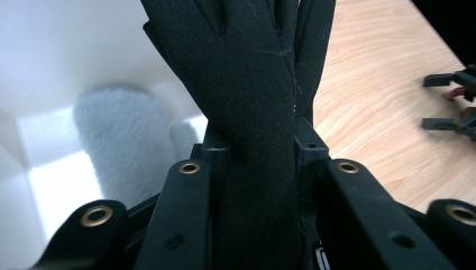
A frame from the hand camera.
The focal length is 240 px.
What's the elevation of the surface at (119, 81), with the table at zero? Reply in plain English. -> Relative to the table, the height of the surface at (119, 81) is 0.024 m.
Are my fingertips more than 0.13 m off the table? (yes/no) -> Yes.
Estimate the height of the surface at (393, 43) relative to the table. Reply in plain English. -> Relative to the table, the height of the surface at (393, 43) is 0.000 m.
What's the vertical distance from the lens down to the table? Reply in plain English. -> The lens's height over the table is 0.278 m.
